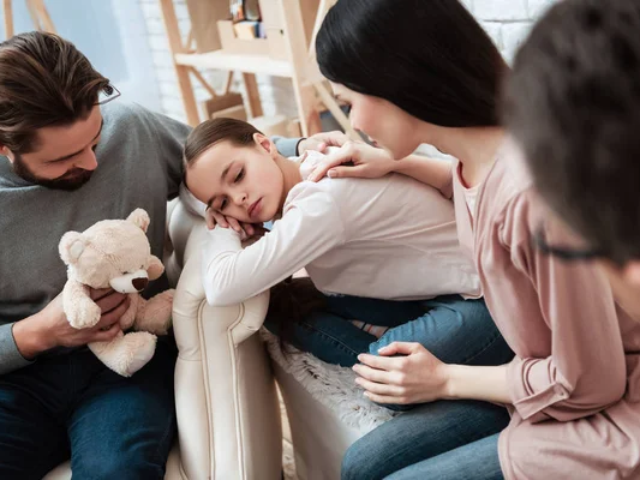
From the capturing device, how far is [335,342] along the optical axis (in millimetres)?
1216

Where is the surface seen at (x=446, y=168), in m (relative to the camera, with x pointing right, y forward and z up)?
(0.22, 1.20, 0.13)

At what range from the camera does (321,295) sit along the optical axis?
4.30 ft

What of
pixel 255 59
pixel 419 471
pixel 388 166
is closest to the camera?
pixel 419 471

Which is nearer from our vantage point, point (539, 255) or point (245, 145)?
point (539, 255)

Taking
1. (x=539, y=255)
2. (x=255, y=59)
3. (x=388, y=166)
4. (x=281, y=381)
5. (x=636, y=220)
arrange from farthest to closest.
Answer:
1. (x=255, y=59)
2. (x=281, y=381)
3. (x=388, y=166)
4. (x=539, y=255)
5. (x=636, y=220)

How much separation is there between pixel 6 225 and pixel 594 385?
1030mm

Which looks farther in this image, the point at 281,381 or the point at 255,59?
the point at 255,59

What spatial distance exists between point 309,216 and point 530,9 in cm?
84

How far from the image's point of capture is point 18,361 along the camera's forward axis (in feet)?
4.00

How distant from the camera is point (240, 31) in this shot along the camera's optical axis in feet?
7.93

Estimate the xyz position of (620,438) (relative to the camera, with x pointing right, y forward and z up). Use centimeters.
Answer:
(36, 83, -24)

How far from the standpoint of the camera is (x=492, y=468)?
91cm

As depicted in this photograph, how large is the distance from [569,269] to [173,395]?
83 cm

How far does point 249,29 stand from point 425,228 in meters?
1.46

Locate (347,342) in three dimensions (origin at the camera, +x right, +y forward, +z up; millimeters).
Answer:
(49, 1206, -181)

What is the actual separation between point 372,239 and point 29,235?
649mm

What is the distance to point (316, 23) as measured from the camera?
2.01 m

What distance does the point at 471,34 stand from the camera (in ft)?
2.95

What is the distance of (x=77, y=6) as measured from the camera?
297 centimetres

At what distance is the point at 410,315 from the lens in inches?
47.9

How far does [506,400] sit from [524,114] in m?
0.66

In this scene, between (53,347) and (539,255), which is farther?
(53,347)
